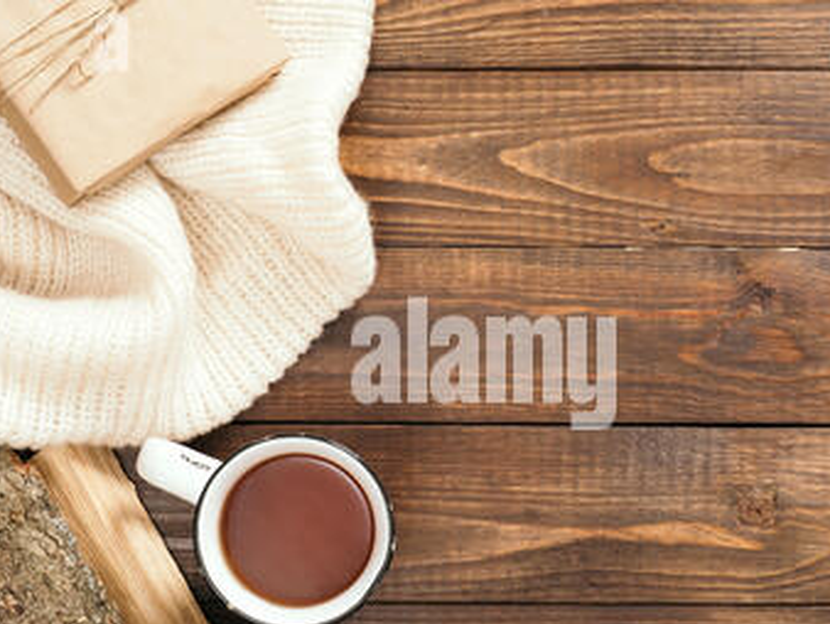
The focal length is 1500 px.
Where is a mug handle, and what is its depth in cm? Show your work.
Location: (175, 468)
Opposite edges: (138, 453), (207, 480)
Size in the image = √((207 - 138)² + (480 - 453)²) = 74 px
Actual size ≈ 3.2 cm
Depth = focal length · actual size / size in the image = 1500 · 3.2 / 74 = 64.9 cm
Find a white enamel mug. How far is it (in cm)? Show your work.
Location: (209, 522)
Opposite edges: (138, 453), (376, 583)
Size in the image = √((376 - 138)² + (583 - 453)²) = 271 px
Actual size ≈ 11.7 cm
Depth = focal length · actual size / size in the image = 1500 · 11.7 / 271 = 64.8 cm
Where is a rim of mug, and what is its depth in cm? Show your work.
Location: (349, 608)
Opposite edges: (205, 573), (391, 502)
Size in the image = √((391 - 205)² + (573 - 502)²) = 199 px
Actual size ≈ 8.6 cm
Depth = focal length · actual size / size in the image = 1500 · 8.6 / 199 = 64.8 cm
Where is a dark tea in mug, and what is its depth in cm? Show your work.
Location: (298, 529)
Opposite edges: (224, 514), (372, 546)
Size in the image = √((372 - 224)² + (546 - 514)²) = 151 px
Actual size ≈ 6.6 cm
Depth = focal length · actual size / size in the image = 1500 · 6.6 / 151 = 65.6 cm
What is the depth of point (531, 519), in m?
0.701
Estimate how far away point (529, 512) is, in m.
0.701
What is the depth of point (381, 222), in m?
0.703
